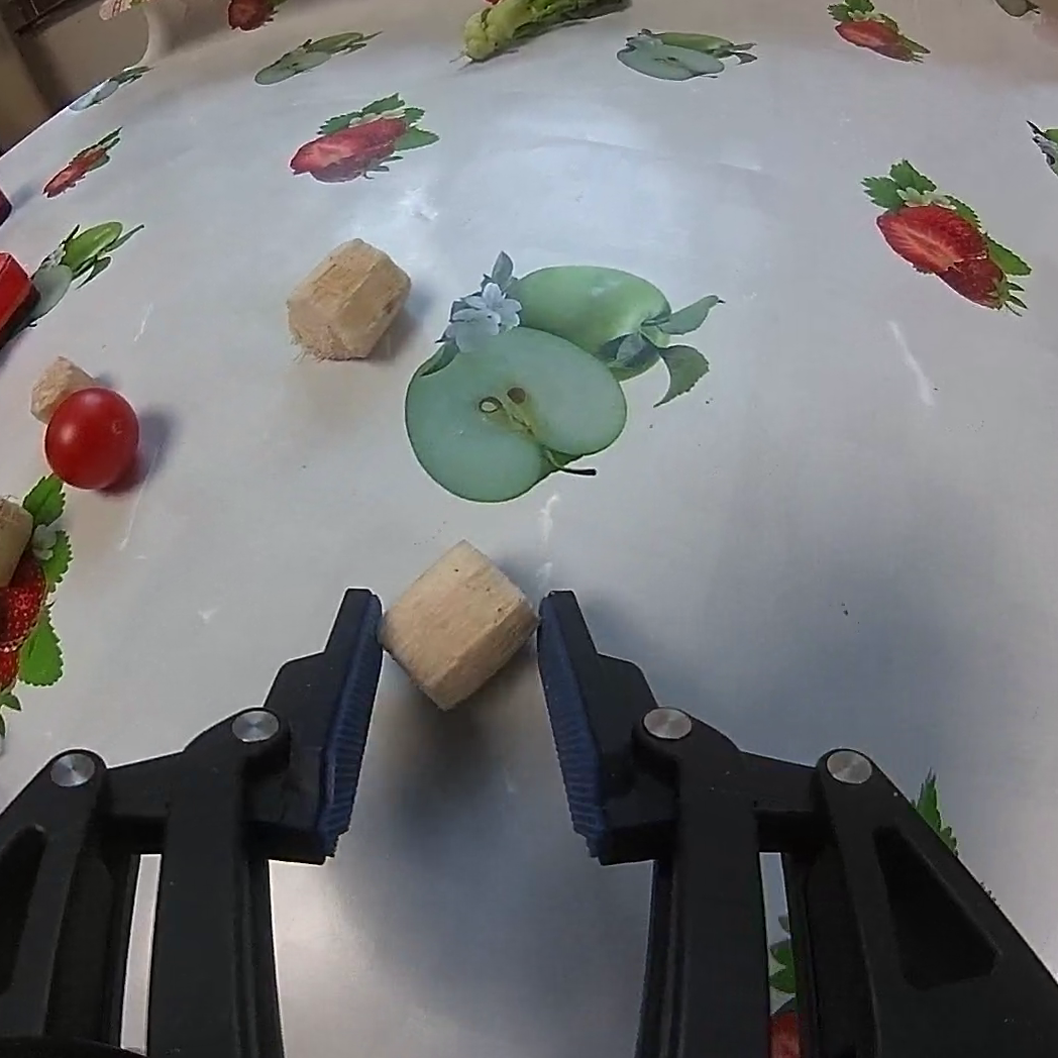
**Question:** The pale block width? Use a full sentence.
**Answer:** A grasp on the pale block requires a jaw opening of about 1.1in.

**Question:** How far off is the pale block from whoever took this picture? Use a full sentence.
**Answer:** The pale block is at a depth of 4.5in.

